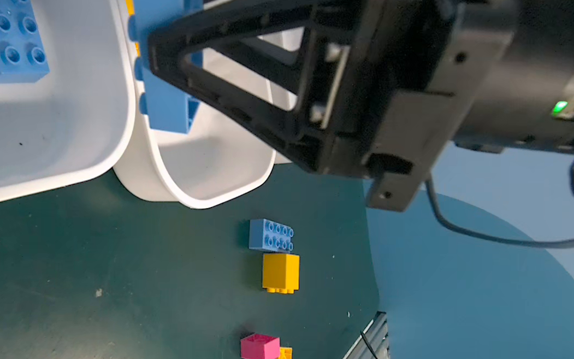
(1) Q: distance between pixel [160, 261] and pixel [194, 93]? Answer in millimeters.
Solution: 203 millimetres
(2) Pixel [12, 347] nearer to the lens than pixel [160, 261]? Yes or no?
Solution: Yes
(3) Give the depth of pixel [194, 93] relative to the camera. Answer in millimeters.
Solution: 134 millimetres
(4) Between pixel [70, 86] and pixel [465, 302], what's closest to the camera?
Solution: Pixel [70, 86]
